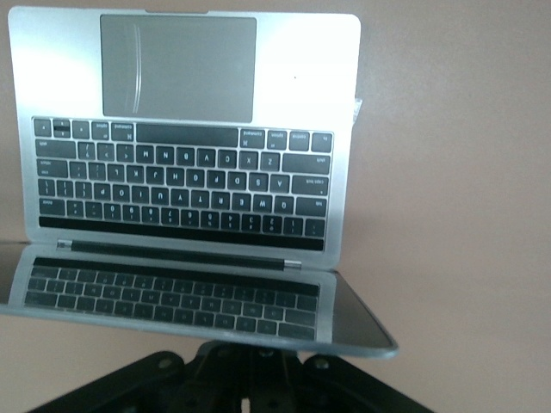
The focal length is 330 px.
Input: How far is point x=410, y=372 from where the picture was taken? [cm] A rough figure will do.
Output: Roughly 32 centimetres.
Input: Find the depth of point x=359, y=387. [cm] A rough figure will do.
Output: Roughly 10 centimetres.
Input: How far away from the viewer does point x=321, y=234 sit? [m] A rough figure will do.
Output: Roughly 0.29 metres.
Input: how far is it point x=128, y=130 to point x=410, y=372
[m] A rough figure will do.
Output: Roughly 0.35 metres.
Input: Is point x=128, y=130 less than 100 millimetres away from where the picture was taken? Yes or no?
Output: No.
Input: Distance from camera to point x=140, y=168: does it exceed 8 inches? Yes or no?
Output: Yes.
